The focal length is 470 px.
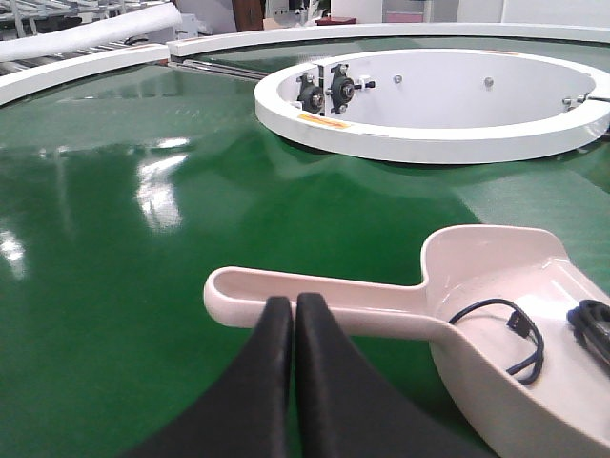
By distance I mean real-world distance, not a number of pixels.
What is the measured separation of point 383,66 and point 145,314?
0.887m

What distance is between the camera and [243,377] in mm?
78

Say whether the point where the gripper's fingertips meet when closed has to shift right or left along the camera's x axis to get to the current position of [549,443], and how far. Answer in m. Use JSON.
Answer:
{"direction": "right", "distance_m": 0.111}

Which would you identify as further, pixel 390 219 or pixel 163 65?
pixel 163 65

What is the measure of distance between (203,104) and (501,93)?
63.3 centimetres

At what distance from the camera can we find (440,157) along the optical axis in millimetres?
566

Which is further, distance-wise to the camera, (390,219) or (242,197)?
(242,197)

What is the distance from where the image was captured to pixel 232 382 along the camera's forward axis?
3.02 inches

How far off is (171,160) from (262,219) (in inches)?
8.46

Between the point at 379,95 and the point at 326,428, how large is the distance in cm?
108.8

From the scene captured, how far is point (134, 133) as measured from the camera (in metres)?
0.741

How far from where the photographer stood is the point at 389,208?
1.605 feet

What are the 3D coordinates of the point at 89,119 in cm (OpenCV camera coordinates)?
(-35.0, -15.0, 81.2)

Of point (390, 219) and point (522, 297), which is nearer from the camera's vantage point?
point (522, 297)

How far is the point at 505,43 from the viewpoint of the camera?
1.378 meters

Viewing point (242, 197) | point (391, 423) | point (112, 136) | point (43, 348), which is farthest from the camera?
point (112, 136)

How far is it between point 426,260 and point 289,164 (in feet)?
1.070

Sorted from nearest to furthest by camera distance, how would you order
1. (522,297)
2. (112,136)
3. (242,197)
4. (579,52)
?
(522,297), (242,197), (112,136), (579,52)

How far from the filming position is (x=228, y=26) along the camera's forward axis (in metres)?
1.956

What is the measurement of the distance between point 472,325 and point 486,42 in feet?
4.271

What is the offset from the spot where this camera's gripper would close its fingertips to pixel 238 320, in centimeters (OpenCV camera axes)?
(-2.5, 2.1, 9.4)

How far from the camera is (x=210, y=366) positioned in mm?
306

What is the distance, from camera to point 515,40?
1426 millimetres

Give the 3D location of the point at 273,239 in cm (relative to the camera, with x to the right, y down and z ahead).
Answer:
(-1.9, 3.0, 44.3)

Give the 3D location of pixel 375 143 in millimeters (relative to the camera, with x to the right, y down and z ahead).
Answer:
(101, -79, 583)

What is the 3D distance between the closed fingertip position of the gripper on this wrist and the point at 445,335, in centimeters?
14.3

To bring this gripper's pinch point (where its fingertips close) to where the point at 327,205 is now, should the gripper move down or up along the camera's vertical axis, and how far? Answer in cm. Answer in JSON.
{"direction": "up", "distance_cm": 3.2}
